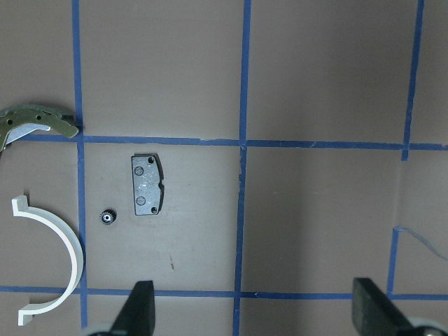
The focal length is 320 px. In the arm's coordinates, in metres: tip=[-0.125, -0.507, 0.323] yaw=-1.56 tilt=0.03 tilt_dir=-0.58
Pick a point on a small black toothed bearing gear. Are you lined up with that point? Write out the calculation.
Small black toothed bearing gear: pixel (108, 215)
Going straight down, the gripper lands at: (232, 188)
Error right in the image: about -0.185 m
Error up in the image: about -0.035 m
Image right, in the arm's axes = (cos(yaw), sin(yaw)) = (cos(-1.56), sin(-1.56)) = (0.011, -1.000)
Image up, in the arm's axes = (-sin(yaw), cos(yaw)) = (1.000, 0.011)
Move = error right * image right + error up * image up = -0.185 * (0.011, -1.000) + (-0.035) * (1.000, 0.011) = (-0.037, 0.185) m
New position = tip + move = (-0.125, -0.507) + (-0.037, 0.185) = (-0.162, -0.322) m
Length of the move = sqrt((-0.037)^2 + 0.185^2) = 0.189 m
Lined up (within 0.02 m)? 0.189 >= 0.02, so no
